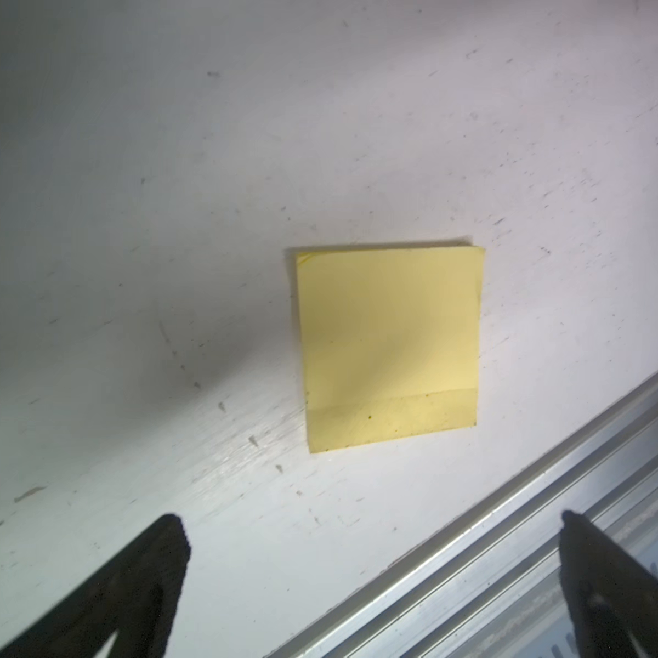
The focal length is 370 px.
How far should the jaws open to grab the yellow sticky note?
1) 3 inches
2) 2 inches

1)

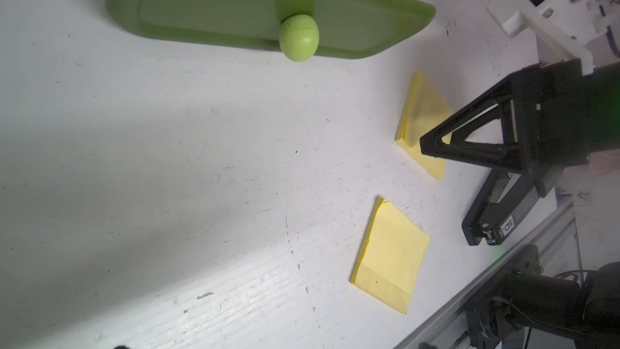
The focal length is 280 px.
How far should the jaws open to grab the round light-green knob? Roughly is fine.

1 inch

